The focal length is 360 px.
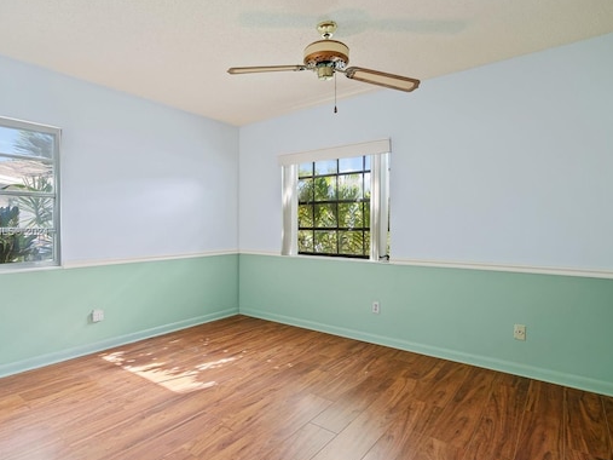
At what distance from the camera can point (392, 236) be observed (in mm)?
3745

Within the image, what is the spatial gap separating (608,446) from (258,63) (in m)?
3.45

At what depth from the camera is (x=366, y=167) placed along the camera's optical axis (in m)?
3.99

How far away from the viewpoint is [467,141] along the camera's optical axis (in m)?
3.34

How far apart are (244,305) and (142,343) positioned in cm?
154

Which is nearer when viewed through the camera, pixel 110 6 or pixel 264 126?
pixel 110 6

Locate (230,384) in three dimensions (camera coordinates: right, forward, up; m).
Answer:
(-0.60, 2.78, -1.21)

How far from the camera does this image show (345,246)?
4.19m

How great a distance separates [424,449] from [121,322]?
118 inches

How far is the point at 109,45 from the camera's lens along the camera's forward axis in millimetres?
2632

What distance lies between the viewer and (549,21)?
8.36ft

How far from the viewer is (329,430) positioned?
86.5 inches

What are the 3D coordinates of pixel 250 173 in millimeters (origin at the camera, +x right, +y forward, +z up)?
(-768, 4856, 760)

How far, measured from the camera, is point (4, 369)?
2750mm

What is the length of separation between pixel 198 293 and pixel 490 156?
3450 mm

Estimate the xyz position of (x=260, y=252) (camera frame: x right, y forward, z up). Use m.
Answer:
(-0.62, 4.76, -0.30)

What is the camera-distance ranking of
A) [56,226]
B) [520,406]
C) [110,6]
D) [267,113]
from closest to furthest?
1. [110,6]
2. [520,406]
3. [56,226]
4. [267,113]

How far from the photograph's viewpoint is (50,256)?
310 centimetres

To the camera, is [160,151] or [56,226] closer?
[56,226]

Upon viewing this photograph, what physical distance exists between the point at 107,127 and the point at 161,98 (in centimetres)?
67

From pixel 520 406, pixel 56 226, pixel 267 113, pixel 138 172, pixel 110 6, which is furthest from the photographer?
pixel 267 113

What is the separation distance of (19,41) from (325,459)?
349 centimetres
